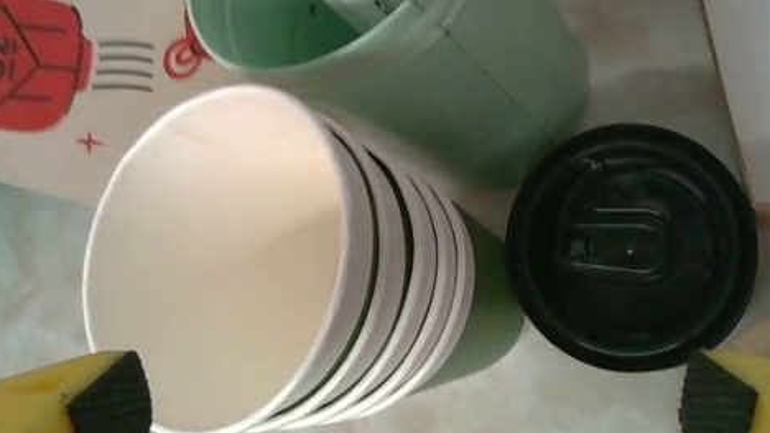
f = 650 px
Q1. To move the paper cup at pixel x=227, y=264 away from the middle of the image, do I slide it left or right?
A1. left

Q2. Imagine showing someone this image flipped left-to-right; which object would they see farther right, the paper cup or the black lid?
A2. the paper cup

Q3. If one arm comes in from the left edge of the photo and another from the right, which arm is farther from the black lid, right or left?
A3. left

